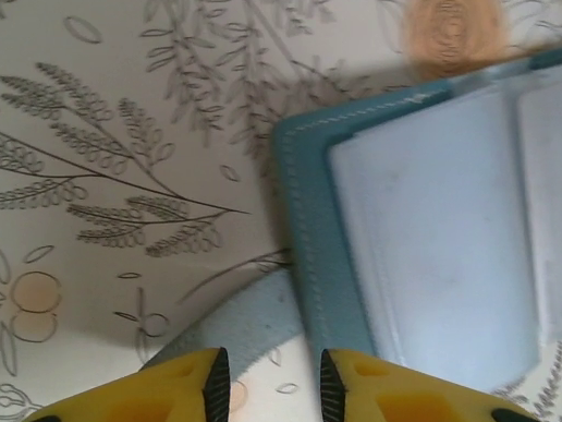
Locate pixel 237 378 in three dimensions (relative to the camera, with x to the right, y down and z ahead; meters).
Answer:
(-0.012, 0.048, 0.121)

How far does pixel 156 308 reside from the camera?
10.9cm

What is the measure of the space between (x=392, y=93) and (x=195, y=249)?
67 mm

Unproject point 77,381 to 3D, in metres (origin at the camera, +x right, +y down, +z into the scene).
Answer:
(-0.051, 0.043, 0.104)

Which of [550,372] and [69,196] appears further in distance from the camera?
[550,372]

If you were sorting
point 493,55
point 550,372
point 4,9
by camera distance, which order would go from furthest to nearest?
point 550,372
point 493,55
point 4,9

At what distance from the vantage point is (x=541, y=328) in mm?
151

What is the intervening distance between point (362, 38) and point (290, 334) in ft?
0.287

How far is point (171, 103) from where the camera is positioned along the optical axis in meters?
0.104

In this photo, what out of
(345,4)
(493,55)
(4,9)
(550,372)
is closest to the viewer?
(4,9)

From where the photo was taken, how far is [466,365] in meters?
0.137

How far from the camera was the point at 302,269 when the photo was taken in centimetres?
11.5

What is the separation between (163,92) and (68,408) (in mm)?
71

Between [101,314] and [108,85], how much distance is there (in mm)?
56

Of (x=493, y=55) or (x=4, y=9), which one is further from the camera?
(x=493, y=55)

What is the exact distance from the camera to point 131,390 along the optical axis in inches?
2.75

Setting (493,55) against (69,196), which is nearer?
(69,196)

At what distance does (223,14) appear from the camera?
0.105m

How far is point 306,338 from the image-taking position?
0.127m

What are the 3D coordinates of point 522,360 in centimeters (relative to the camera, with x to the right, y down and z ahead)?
(8.3, 5.2, 14.8)

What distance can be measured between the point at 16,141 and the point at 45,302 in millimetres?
38

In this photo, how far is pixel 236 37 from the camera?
0.107m

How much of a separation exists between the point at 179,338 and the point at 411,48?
0.107m
